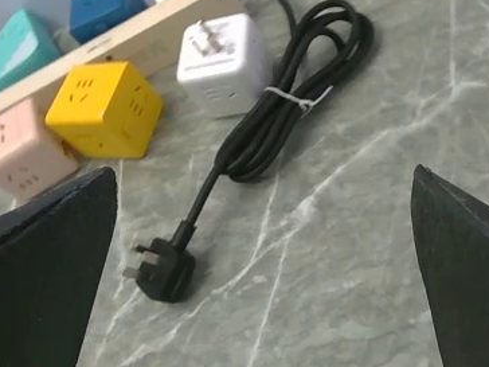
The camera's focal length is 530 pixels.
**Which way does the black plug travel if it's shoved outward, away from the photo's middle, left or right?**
left

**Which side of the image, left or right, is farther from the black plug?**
right

